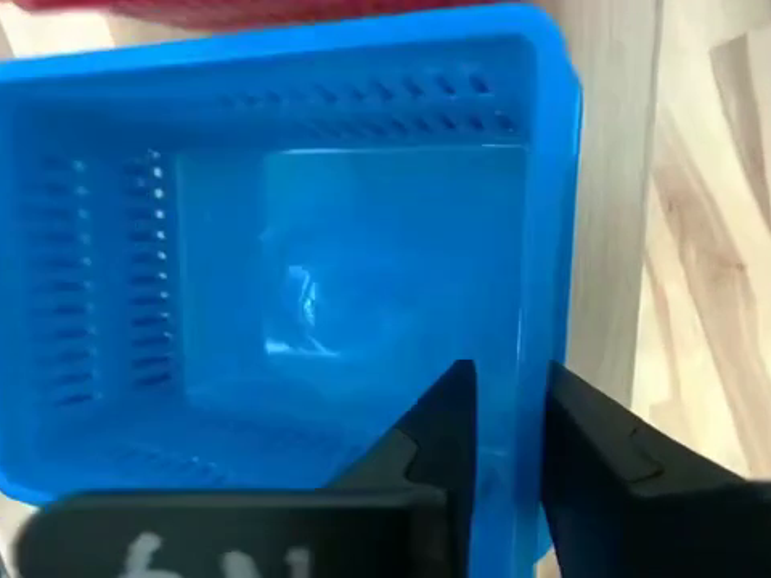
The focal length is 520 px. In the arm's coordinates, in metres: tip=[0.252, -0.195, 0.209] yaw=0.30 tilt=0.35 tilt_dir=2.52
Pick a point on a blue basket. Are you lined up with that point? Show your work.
Blue basket: at (270, 203)
Where the gripper would land: (540, 294)
Offset right in the image ≈ -0.102 m
Offset up in the image ≈ 0.046 m
Image right, in the arm's axes = (cos(yaw), sin(yaw)) = (cos(0.30), sin(0.30)) = (0.955, 0.296)
Image up, in the arm's axes = (-sin(yaw), cos(yaw)) = (-0.296, 0.955)
Move = offset right × image right + offset up × image up = -0.102 × (0.955, 0.296) + 0.046 × (-0.296, 0.955) = (-0.111, 0.014) m
Target = tip + move = (0.252, -0.195) + (-0.111, 0.014) = (0.141, -0.181) m
Length of the move = √((-0.111)² + 0.014²) = 0.112 m
Lined up (within 0.02 m)? 0.112 ≥ 0.02, so no
